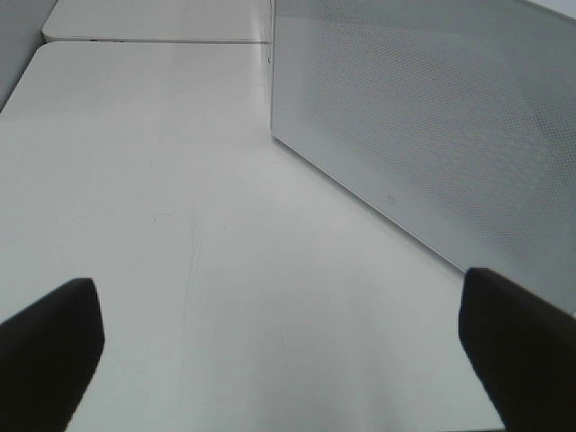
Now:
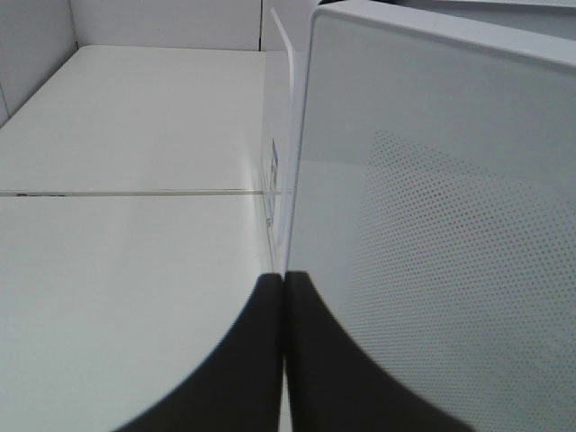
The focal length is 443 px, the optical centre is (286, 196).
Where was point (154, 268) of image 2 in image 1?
[192, 89]
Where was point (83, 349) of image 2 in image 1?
[155, 129]
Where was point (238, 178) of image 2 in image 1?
[250, 32]
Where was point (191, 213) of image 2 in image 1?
[215, 56]
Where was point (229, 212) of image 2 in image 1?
[242, 56]
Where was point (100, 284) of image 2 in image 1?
[159, 97]
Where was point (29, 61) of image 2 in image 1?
out of view
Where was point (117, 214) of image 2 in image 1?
[163, 55]
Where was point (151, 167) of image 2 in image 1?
[183, 22]
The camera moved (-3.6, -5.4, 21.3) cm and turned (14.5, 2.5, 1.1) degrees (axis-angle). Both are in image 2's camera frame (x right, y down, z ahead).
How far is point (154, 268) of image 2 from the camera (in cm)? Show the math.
In image 1: (192, 89)
Lens distortion: small
With the camera's turn undone = (192, 89) rotated by (-14.5, -2.5, -1.1) degrees = (173, 205)
Disparity in y = 205 - 268 = -63 px
Pixels from centre = 205 - 196 = 9 px
Depth = (focal length * move down - pixels from centre * move ahead) / disparity = (443 * (-5.4) - 9 * 21.3) / (-63) = (-2392.2 - 191.7) / (-63) = -2583.9 / (-63) = 41.0 cm
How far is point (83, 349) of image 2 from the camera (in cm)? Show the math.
In image 1: (155, 129)
Lens distortion: small
With the camera's turn undone = (155, 129) rotated by (-14.5, -2.5, -1.1) degrees = (134, 244)
Disparity in y = 244 - 349 = -105 px
Pixels from centre = 244 - 196 = 48 px
Depth = (focal length * move down - pixels from centre * move ahead) / disparity = (443 * (-5.4) - 48 * 21.3) / (-105) = (-2392.2 - 1022.4) / (-105) = -3414.6 / (-105) = 32.5 cm
